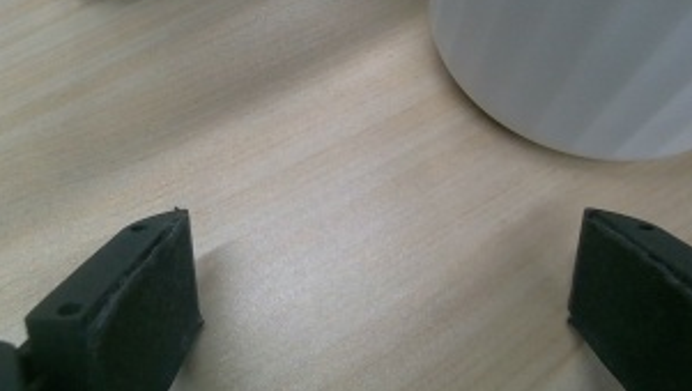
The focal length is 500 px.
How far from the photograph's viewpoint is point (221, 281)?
0.105 m

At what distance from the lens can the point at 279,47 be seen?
0.425 feet

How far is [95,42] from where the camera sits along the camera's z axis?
0.129 metres

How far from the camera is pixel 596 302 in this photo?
0.084 meters

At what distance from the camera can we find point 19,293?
10.3cm

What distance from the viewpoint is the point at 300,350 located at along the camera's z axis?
0.326 feet

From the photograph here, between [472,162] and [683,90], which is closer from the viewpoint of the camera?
[683,90]

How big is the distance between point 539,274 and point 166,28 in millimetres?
110

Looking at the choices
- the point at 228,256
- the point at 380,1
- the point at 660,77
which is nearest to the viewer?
the point at 660,77

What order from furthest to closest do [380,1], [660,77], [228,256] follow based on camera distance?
[380,1], [228,256], [660,77]

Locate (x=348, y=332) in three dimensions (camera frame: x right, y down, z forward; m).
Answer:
(0.000, 0.028, 0.101)

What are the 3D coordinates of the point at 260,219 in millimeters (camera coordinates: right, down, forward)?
(-19, 5, 110)

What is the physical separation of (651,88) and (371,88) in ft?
0.198

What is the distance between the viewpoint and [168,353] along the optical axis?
3.06 inches

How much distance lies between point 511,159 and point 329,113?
0.044 metres

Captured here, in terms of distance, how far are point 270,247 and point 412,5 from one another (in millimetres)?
77

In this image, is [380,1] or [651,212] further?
[380,1]

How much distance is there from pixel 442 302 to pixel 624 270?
36mm

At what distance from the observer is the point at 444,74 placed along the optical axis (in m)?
0.127

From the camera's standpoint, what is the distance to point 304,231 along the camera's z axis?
0.110 metres

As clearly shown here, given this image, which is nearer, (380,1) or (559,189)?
(559,189)

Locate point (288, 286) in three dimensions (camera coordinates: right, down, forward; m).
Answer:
(-0.012, 0.019, 0.105)

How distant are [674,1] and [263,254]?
8.4 centimetres
